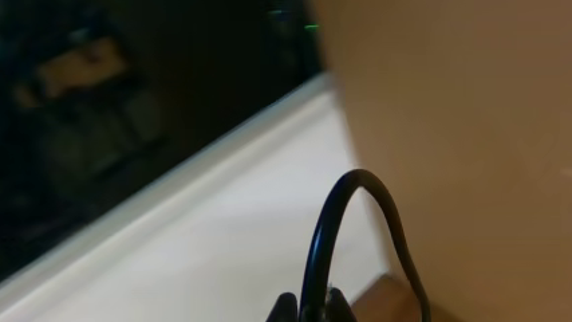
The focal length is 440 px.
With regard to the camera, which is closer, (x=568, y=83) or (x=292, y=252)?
(x=568, y=83)

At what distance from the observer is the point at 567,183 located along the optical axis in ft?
1.261

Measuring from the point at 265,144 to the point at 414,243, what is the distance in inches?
11.03

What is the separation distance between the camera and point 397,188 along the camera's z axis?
60.4cm

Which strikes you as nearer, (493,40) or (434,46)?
(493,40)

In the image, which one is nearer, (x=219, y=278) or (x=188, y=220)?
(x=188, y=220)

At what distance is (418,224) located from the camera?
61.0 cm

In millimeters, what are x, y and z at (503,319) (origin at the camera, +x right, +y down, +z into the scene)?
(299, 219, 579)

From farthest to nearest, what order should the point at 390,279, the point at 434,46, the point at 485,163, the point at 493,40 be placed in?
the point at 390,279 → the point at 485,163 → the point at 434,46 → the point at 493,40

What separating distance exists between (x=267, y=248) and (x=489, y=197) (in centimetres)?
29.6

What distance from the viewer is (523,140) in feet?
1.302

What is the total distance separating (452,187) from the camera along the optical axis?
513 mm

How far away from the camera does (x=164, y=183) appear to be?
0.516 metres

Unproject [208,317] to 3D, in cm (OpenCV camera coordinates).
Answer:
(-10.3, 20.9, 57.7)

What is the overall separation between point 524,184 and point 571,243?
0.244 ft

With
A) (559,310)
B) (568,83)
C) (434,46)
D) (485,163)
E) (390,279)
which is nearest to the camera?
(568,83)

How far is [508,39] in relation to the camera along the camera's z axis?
1.164 feet

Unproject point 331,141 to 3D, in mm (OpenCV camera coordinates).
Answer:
(65, -27, 617)

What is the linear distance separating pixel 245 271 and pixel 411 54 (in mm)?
352

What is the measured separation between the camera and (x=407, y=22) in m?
0.428

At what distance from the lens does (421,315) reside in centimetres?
70.2

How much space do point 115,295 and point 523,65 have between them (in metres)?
0.469

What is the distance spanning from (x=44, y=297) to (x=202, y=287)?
0.183 metres
